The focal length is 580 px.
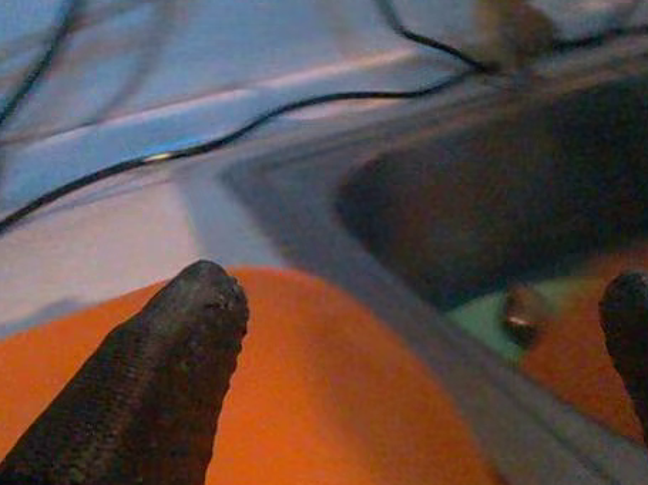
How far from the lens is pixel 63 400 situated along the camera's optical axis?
0.067m

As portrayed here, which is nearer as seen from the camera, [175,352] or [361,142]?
[175,352]

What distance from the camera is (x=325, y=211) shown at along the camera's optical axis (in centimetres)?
30.9

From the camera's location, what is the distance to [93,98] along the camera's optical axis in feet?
1.290

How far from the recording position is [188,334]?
0.079 meters

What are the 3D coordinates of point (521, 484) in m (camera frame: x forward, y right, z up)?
(0.133, 0.048, -0.059)

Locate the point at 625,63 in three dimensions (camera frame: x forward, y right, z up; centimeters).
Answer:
(45.3, 24.7, 14.8)

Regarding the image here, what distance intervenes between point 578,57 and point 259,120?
28.5cm

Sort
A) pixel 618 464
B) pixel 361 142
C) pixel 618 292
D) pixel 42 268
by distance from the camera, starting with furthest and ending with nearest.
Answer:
pixel 361 142, pixel 42 268, pixel 618 464, pixel 618 292

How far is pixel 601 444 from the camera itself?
0.458 ft

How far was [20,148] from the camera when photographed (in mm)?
379

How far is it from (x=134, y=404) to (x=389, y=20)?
1.436ft

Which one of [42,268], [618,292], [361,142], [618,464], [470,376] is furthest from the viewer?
[361,142]

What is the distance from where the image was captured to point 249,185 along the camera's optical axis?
353 millimetres

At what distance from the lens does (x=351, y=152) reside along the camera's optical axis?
37.9cm

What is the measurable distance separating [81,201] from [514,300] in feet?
1.027

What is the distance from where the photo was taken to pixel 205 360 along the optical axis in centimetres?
8.3

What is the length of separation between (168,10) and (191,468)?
367mm

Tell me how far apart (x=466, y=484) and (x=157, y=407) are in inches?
3.47

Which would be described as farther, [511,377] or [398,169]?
[398,169]

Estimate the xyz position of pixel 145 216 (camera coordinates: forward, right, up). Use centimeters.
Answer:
(34.1, -10.2, 1.4)

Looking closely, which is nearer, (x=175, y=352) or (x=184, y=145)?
(x=175, y=352)

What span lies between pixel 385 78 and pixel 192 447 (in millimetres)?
417
